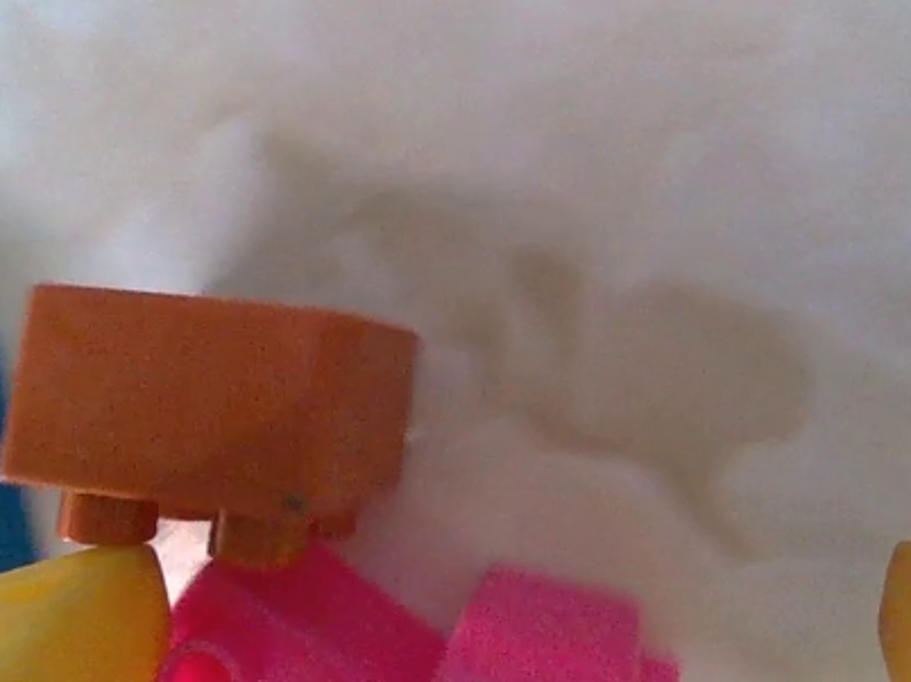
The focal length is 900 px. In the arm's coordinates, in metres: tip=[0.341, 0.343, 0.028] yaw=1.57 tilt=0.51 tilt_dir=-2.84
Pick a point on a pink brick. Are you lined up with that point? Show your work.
Pink brick: pixel (298, 674)
Where the gripper would land: (549, 541)
Gap right in the image ≈ -0.024 m
Gap up in the image ≈ -0.009 m
Image right, in the arm's axes = (cos(yaw), sin(yaw)) = (cos(1.57), sin(1.57)) = (0.001, 1.000)
Image up, in the arm's axes = (-sin(yaw), cos(yaw)) = (-1.000, 0.001)
Move = gap right * image right + gap up * image up = -0.024 * (0.001, 1.000) + (-0.009) * (-1.000, 0.001) = (0.009, -0.024) m
New position = tip + move = (0.341, 0.343) + (0.009, -0.024) = (0.350, 0.319) m
Length of the move = sqrt(0.009^2 + (-0.024)^2) = 0.026 m
Lined up (within 0.02 m)? 0.026 >= 0.02, so no
